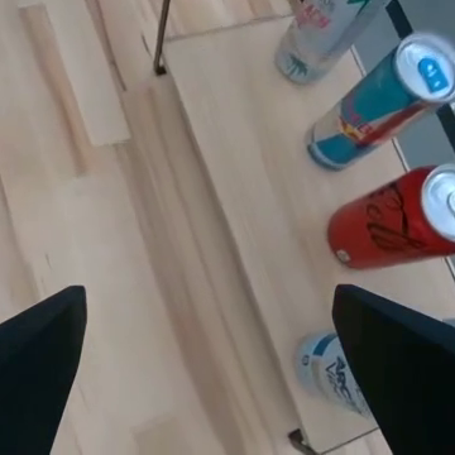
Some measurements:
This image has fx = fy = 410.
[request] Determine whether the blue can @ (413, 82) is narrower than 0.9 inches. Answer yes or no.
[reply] no
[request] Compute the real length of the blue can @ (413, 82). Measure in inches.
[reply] 5.3 inches
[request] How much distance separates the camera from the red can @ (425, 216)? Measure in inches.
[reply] 10.5 inches
